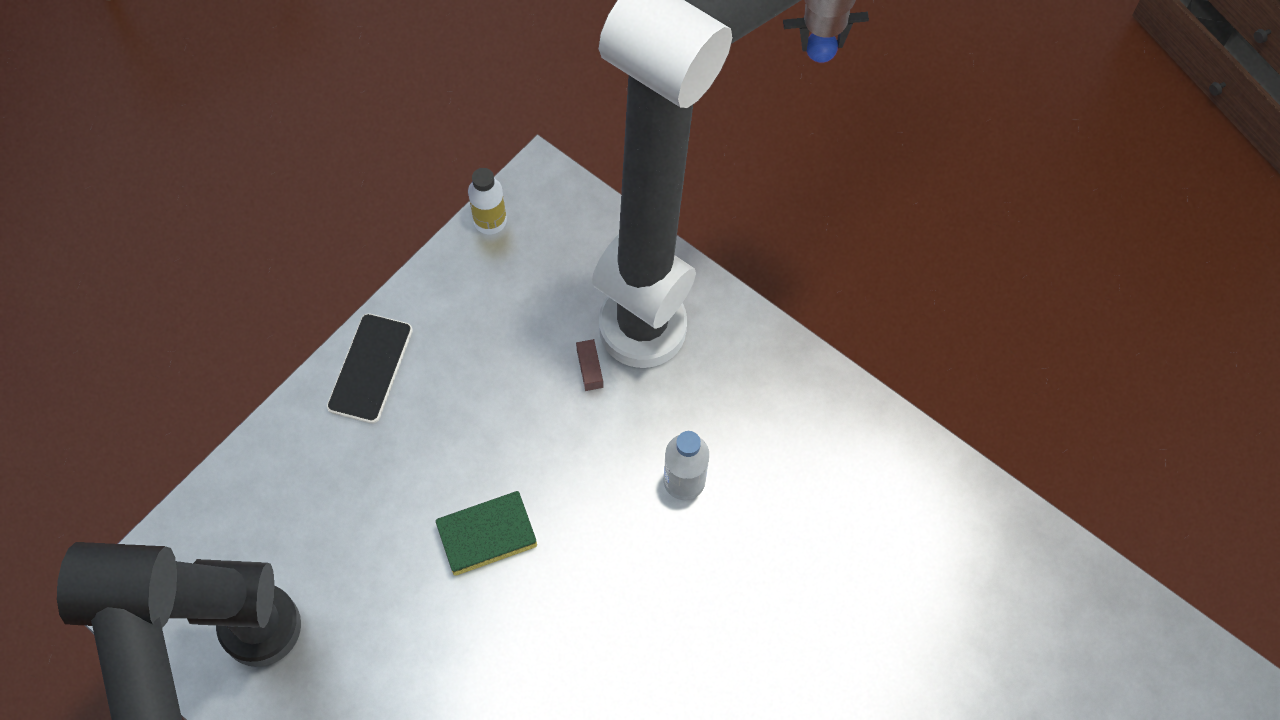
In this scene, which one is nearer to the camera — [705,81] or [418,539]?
[705,81]

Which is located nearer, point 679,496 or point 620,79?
point 679,496

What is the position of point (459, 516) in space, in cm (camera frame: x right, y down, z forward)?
(-23.3, 20.2, 186.5)

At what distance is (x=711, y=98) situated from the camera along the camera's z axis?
9.797 ft

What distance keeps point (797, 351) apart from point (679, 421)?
195 mm

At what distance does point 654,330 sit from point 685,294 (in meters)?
0.079

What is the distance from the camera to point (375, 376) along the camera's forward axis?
1.964 m

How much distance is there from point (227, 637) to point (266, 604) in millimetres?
137

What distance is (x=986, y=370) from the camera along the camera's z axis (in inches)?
107.54

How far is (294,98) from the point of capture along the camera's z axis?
2.977 meters

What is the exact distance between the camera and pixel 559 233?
2.070m

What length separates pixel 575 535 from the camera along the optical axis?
1881 millimetres

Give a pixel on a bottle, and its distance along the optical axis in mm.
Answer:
[686, 466], 1807 mm

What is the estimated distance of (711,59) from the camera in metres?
1.448

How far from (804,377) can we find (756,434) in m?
0.109

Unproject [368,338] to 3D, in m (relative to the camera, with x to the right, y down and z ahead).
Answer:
(-0.374, -0.030, 1.988)

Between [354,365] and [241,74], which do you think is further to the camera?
[241,74]

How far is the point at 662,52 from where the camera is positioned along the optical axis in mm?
1415
